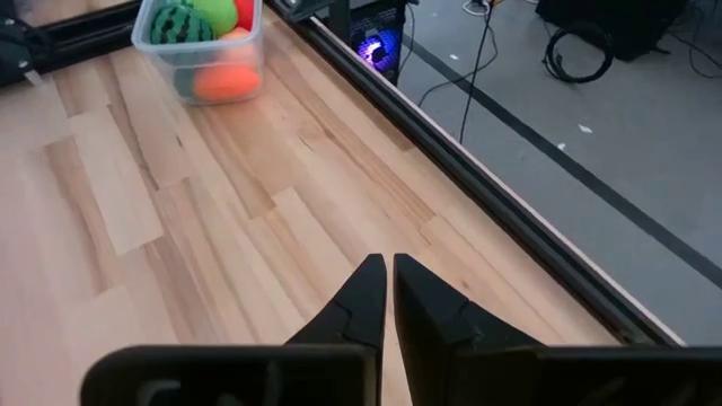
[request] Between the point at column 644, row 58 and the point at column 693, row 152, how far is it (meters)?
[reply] Around 0.640m, point to point.
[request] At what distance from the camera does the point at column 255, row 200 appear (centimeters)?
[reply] Roughly 34.5cm.
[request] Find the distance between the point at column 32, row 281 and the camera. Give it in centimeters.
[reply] Depth: 29.8cm.
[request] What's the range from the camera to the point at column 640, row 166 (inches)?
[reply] The depth is 57.6in.
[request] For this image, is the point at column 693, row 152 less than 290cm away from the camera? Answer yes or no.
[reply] Yes.
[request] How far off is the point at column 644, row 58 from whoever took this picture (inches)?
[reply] Around 72.8in.
